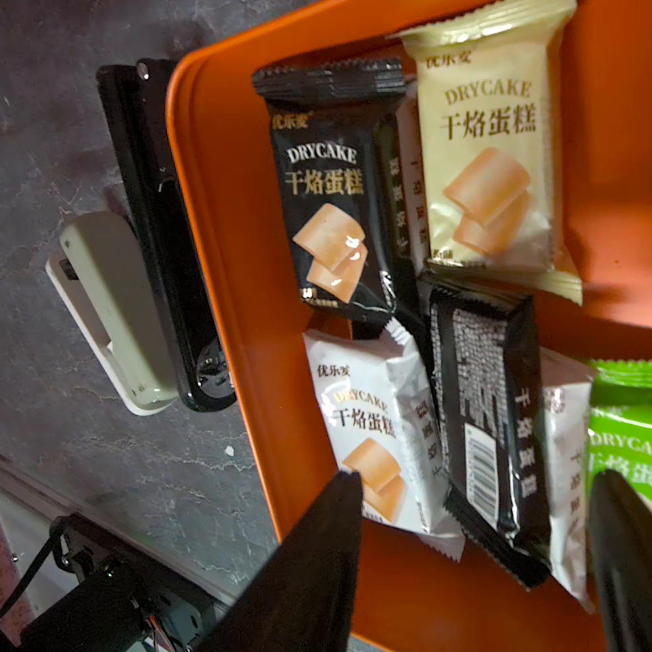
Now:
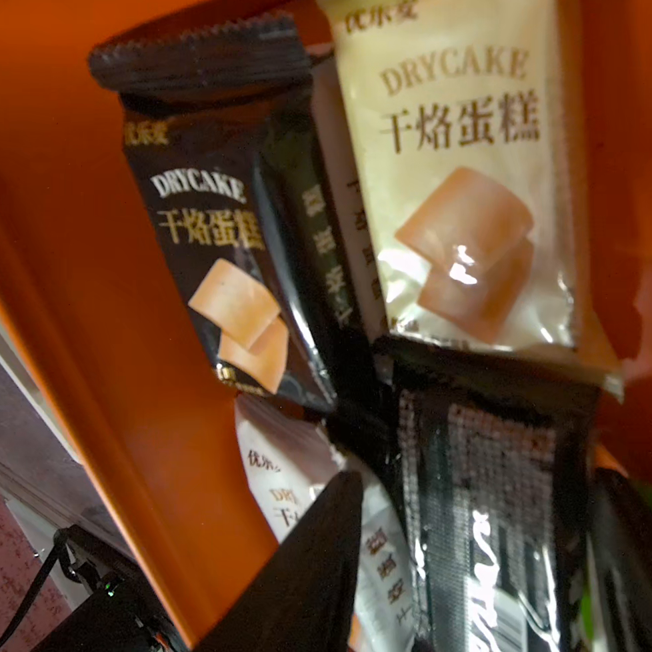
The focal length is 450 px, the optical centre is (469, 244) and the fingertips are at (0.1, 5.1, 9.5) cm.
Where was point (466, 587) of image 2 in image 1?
[465, 432]
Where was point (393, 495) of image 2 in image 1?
[430, 376]
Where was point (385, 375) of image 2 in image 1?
[423, 294]
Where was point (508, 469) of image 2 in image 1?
[482, 348]
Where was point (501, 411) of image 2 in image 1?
[480, 311]
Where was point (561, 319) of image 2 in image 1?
[545, 245]
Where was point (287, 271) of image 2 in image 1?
[375, 208]
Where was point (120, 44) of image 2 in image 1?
[278, 67]
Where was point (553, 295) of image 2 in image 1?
[540, 228]
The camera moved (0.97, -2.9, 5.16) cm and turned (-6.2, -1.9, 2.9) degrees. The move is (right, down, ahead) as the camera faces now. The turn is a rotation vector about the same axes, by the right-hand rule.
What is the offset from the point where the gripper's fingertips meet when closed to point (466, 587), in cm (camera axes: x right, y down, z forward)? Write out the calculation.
Same point in image 1: (465, 432)
Lens distortion: small
Corrected for the turn = (465, 432) rotated by (6.2, 1.9, -2.9) degrees = (488, 377)
Parallax in y = 377 - 587 = -210 px
Pixels from centre = 377 - 244 = 133 px
Depth = (focal length * move down - pixels from centre * move ahead) / parallax = (450 * (-2.9) - 133 * 5.16) / (-210) = (-1305 - 686.28) / (-210) = -1991.28 / (-210) = 9.5 cm
Right of the camera ≈ -0.1 cm
Down from the camera ≈ 6.8 cm
Offset = (right, down, depth) - fingertips = (-0.1, 6.8, 9.5) - (0.1, 5.1, 9.5) = (-0.2, 1.7, 0.0) cm
Would closing now pinch that exact spot? maybe
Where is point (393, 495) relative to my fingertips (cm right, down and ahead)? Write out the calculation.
Same point in image 1: (430, 376)
Lens distortion: small
Corrected for the turn = (430, 376) rotated by (6.2, 1.9, -2.9) degrees = (451, 326)
Parallax in y = 326 - 495 = -169 px
Pixels from centre = 326 - 244 = 82 px
Depth = (focal length * move down - pixels from centre * move ahead) / parallax = (450 * (-2.9) - 82 * 5.16) / (-169) = (-1305 - 423.12) / (-169) = -1728.12 / (-169) = 10.2 cm
Right of the camera ≈ -1.7 cm
Down from the camera ≈ 5.3 cm
Offset = (right, down, depth) - fingertips = (-1.7, 5.3, 10.2) - (0.1, 5.1, 9.5) = (-1.8, 0.2, 0.7) cm
Would closing now pinch that exact spot? yes
